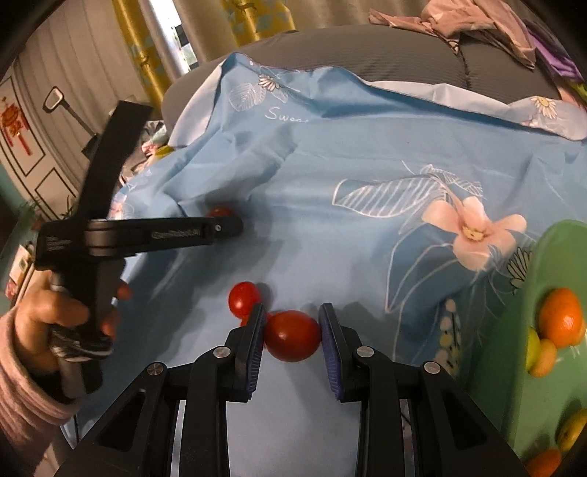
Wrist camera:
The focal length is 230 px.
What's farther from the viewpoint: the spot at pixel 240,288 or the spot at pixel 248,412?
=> spot at pixel 240,288
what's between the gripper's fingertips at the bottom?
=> a round red tomato
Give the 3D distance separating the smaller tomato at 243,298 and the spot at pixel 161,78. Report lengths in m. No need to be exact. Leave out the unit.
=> 1.17
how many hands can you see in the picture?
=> there's one hand, over on the left.
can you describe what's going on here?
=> a black gripper reaches in from the bottom over a light blue floral sheet, with small red tomatoes around its tips. on the left a hand holds another black gripper device, and on the right there's a green container with colorful tomato-like items in it. a dark couch or cushion with some cloth on top sits behind it all.
